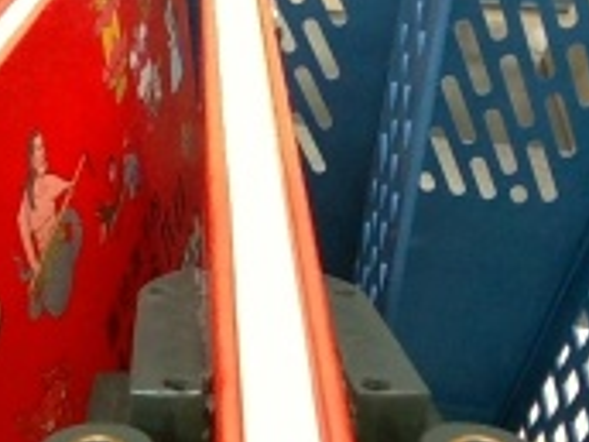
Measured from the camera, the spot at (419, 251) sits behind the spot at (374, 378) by 0.22 m.
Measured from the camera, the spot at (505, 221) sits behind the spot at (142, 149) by 0.11 m.
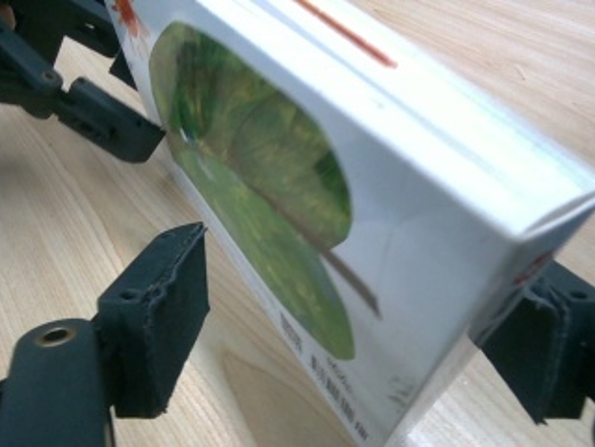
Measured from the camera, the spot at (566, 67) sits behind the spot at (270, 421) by 0.16 m.
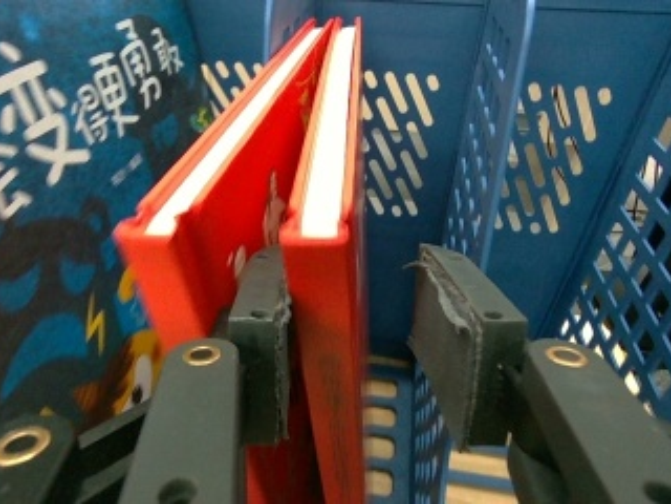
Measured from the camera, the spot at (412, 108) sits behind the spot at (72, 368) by 0.10 m.
